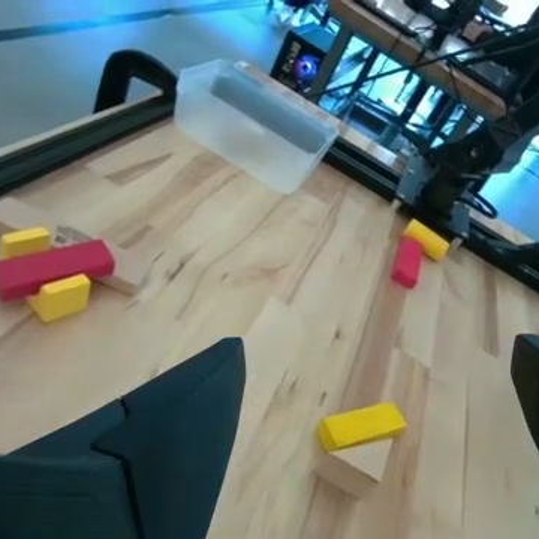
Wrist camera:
### If the camera image were flipped horizontally, on which side of the red block at [21, 274] would the wood block at [351, 466] appear, right or left?
Left.

### Would the yellow block at [370, 424] have to move rightward in the picture to reach its centre?
No.

### If your gaze crosses the photo side to side and lands on the red block at [21, 274] earlier than the yellow block at [370, 424], which edge is it heading toward, left or right?
Right.

